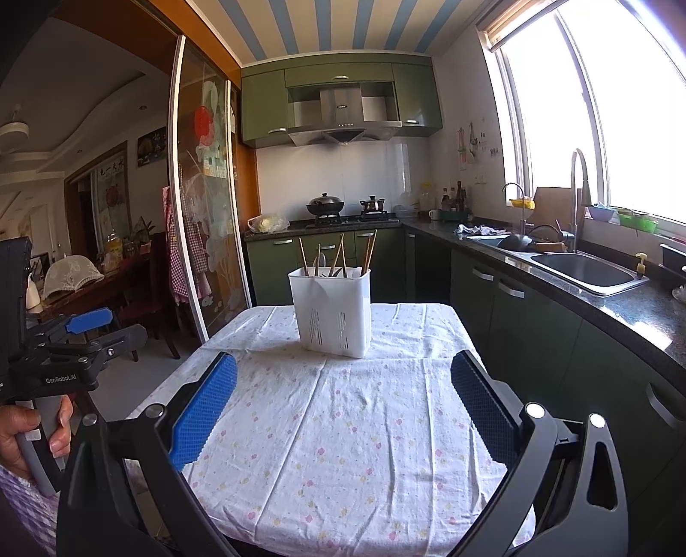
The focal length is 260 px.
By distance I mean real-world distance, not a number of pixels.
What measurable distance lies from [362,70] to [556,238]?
2.006 metres

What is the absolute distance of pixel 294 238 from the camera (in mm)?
2016

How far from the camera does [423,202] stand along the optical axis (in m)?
2.422

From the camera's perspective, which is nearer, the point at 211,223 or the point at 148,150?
the point at 211,223

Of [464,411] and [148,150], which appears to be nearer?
[464,411]

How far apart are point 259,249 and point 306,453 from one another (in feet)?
6.271

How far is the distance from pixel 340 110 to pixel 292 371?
2.210m

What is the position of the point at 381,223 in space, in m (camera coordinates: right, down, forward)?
(0.321, -0.464, 2.011)

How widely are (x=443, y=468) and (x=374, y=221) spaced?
2044 mm

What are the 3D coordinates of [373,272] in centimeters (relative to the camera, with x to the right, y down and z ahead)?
(26.6, -8.6, 212.0)

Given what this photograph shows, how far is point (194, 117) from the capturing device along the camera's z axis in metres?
1.166

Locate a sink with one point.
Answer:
(588,268)

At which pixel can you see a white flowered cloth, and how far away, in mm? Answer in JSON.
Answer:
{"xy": [355, 424], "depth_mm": 321}

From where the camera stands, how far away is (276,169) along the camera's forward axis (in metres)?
2.356

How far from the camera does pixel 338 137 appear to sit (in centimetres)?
205.1

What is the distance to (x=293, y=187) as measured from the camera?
7.932 feet

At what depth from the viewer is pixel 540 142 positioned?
1046 millimetres

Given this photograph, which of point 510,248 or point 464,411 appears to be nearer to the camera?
point 464,411

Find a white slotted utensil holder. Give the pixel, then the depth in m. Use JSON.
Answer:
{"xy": [330, 310], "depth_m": 0.460}

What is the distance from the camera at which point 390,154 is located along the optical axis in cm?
234.9
